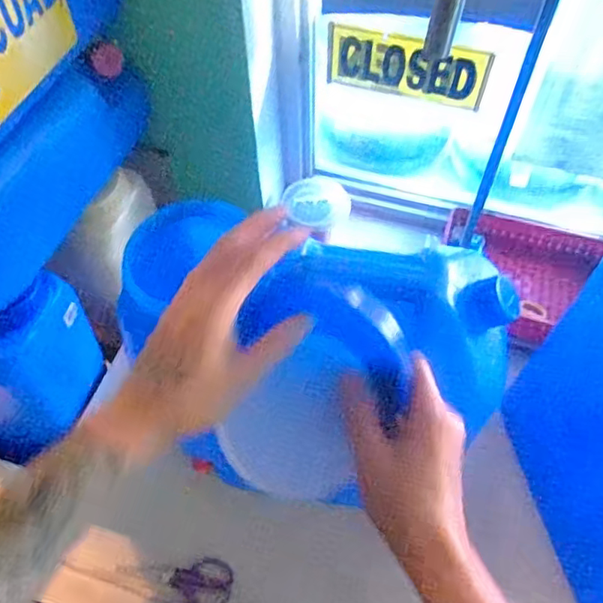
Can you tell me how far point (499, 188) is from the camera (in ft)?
2.880

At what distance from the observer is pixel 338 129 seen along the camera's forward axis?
0.973 metres

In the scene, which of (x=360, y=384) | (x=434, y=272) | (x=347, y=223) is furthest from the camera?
(x=347, y=223)

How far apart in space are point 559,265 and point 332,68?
0.450 m

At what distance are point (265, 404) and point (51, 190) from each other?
17.48 inches

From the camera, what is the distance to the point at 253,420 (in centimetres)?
38.1

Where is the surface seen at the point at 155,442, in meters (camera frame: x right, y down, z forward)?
(-0.088, 0.085, 0.346)

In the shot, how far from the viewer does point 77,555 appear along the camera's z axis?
2.210 feet

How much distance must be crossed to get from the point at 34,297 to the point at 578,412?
62.9cm

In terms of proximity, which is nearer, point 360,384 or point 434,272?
point 360,384

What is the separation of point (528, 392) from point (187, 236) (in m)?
0.447

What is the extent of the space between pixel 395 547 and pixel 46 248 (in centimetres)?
52.1

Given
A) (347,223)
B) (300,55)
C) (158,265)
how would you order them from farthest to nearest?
1. (347,223)
2. (300,55)
3. (158,265)

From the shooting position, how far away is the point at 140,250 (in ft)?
1.584

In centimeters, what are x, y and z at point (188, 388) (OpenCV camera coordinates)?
(-6.8, 5.3, 34.6)

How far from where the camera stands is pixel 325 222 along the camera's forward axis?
2.923ft

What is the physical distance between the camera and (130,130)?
0.775 meters

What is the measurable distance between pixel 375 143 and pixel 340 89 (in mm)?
115

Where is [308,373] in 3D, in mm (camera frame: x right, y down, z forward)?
(5, 48, 382)

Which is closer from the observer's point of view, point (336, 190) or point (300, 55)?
point (300, 55)

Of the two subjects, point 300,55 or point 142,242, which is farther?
point 300,55

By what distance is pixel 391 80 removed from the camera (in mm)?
823

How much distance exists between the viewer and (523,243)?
3.001 ft
